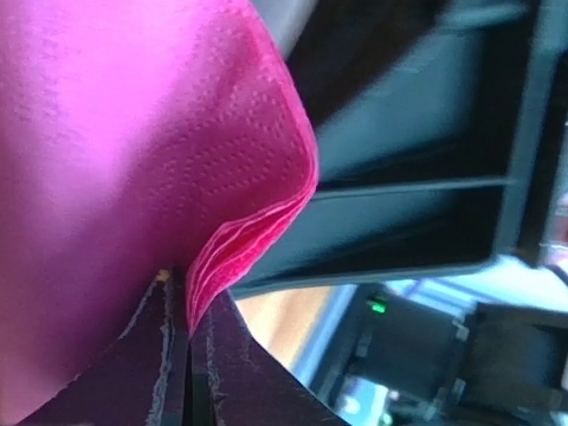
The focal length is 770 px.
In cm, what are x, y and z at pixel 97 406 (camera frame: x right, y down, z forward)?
(-2.0, 2.1, 8.1)

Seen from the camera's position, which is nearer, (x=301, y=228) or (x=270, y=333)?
(x=301, y=228)

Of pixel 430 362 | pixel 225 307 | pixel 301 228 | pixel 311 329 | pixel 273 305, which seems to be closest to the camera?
pixel 225 307

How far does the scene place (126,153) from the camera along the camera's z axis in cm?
11.1

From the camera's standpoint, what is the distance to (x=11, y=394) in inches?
5.30

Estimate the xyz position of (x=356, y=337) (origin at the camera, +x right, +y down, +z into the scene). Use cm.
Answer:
(4.6, 8.3, 52.3)

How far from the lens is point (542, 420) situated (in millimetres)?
462

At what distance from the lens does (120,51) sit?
10.2cm

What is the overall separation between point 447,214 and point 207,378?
0.348 ft

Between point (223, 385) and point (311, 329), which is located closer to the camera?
point (223, 385)

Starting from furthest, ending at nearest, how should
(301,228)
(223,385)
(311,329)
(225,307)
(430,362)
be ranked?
(430,362), (311,329), (301,228), (225,307), (223,385)

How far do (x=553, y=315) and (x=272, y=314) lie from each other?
229 millimetres

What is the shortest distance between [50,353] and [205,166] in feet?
0.139

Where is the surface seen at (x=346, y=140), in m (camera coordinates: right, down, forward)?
(0.012, -0.015, 0.161)

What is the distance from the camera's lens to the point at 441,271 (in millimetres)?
183

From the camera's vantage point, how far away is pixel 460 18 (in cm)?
14.9

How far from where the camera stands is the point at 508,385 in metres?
0.474

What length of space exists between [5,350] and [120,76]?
54 millimetres

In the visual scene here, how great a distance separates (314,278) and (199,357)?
7.8cm

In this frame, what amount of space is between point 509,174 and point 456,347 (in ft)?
1.167

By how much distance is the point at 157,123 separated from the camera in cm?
11.2

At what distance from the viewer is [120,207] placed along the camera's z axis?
0.116m
